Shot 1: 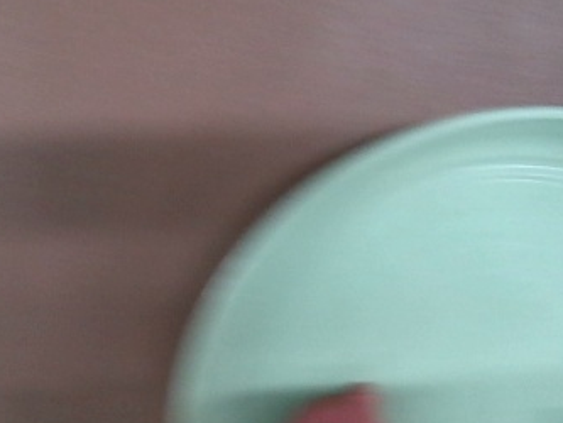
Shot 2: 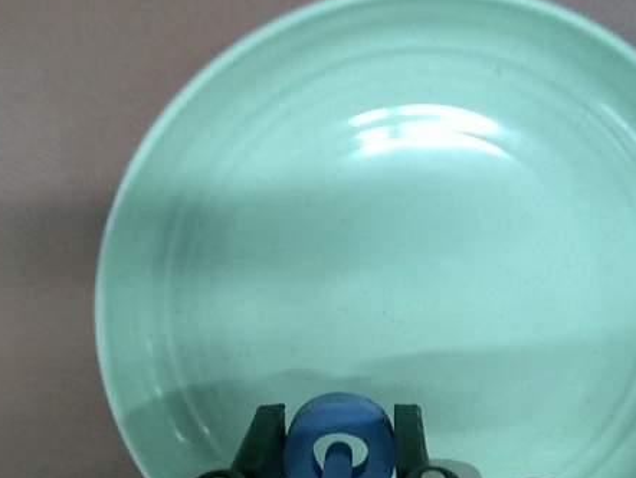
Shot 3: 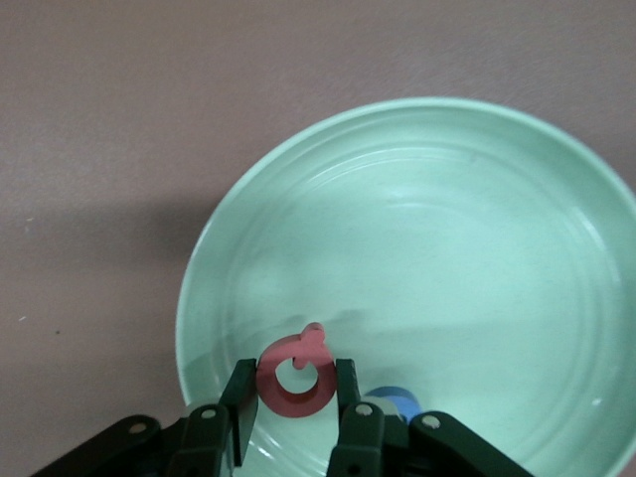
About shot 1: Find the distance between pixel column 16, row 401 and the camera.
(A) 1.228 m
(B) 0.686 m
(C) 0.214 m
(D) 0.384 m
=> C
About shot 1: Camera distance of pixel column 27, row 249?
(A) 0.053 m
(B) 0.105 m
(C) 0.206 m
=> C
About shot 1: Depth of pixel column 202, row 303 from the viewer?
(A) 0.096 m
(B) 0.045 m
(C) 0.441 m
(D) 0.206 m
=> D
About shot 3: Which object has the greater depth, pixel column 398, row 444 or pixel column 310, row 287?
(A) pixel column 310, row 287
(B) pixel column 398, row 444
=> A
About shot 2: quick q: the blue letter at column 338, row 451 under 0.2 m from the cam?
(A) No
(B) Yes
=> B
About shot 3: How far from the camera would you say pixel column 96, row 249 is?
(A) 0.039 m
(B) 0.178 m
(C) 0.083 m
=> B
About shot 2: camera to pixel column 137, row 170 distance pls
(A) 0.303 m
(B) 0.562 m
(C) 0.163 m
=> C
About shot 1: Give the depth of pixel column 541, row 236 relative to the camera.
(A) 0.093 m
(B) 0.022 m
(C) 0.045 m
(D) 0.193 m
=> D
